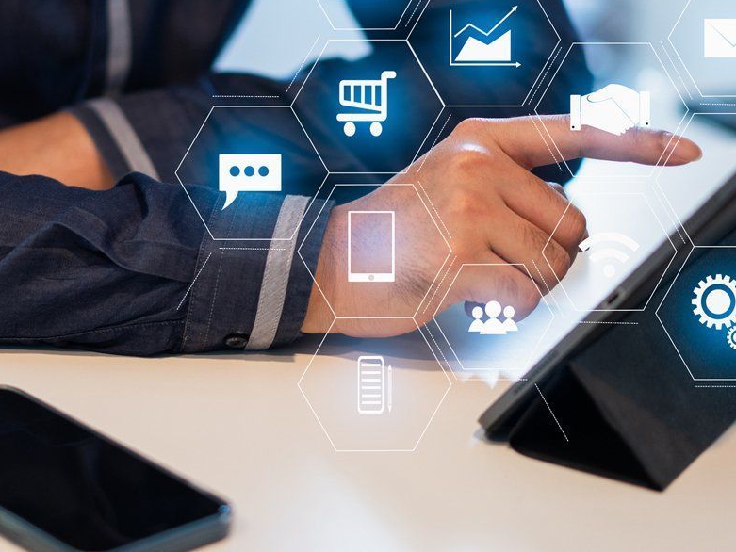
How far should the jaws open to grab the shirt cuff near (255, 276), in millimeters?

57 mm

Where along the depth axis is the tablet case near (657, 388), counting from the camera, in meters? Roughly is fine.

0.77 m

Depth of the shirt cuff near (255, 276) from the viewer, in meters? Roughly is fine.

0.86 m

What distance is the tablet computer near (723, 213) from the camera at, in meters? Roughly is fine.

0.74 m

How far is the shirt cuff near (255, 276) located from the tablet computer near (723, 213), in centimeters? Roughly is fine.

22 cm

